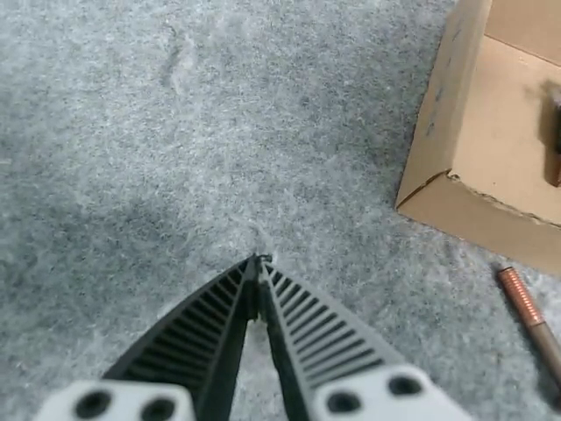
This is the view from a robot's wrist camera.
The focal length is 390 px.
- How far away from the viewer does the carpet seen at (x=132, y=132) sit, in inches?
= 7.8
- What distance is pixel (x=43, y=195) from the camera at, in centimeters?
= 18.0
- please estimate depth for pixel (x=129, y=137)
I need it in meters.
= 0.196
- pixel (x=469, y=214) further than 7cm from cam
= Yep.
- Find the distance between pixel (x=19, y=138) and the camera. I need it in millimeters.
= 187
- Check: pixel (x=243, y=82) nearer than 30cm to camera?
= Yep.
